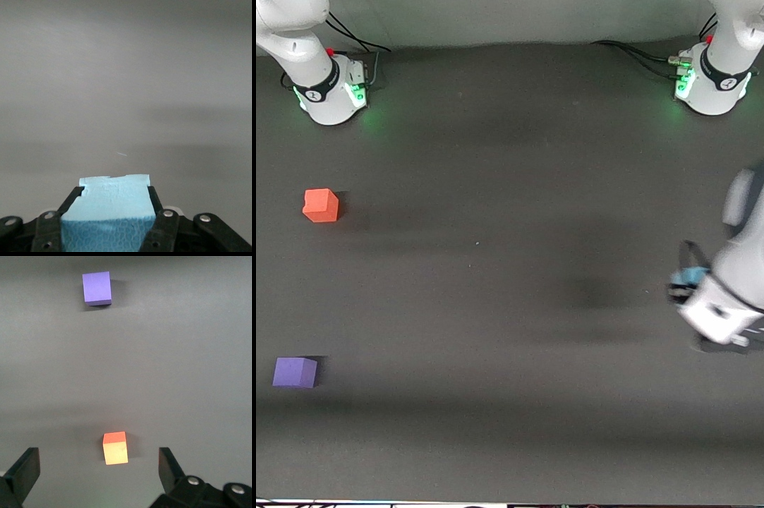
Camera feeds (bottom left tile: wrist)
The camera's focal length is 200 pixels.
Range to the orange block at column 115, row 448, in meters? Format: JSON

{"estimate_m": 0.534}

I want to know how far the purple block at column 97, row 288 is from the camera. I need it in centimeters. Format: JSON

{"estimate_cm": 45.8}

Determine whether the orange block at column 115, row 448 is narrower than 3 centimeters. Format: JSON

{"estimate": false}

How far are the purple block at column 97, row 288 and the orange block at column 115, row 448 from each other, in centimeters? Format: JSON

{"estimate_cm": 39.6}

